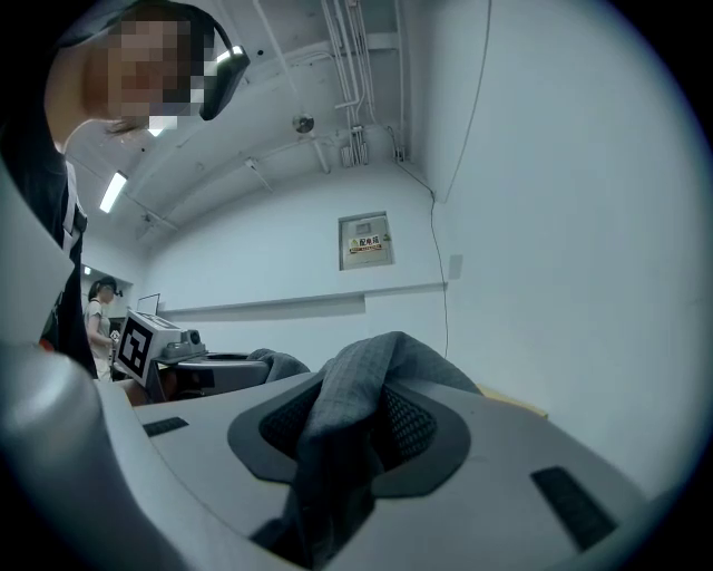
estimated 3D distance, pixel (329, 332) to pixel (381, 138): 1.98 metres.
est. distance pixel (372, 207) to the small framed wall notice at (365, 241): 0.35 metres.
true distance pixel (491, 181) to pixel (286, 308): 1.79 metres.
measured distance pixel (458, 189) to pixel (396, 164): 0.95 metres.
the small framed wall notice at (365, 241) depth: 1.42 metres.
pixel (396, 164) range from camera: 1.56 metres.
depth at pixel (372, 207): 1.47 metres.
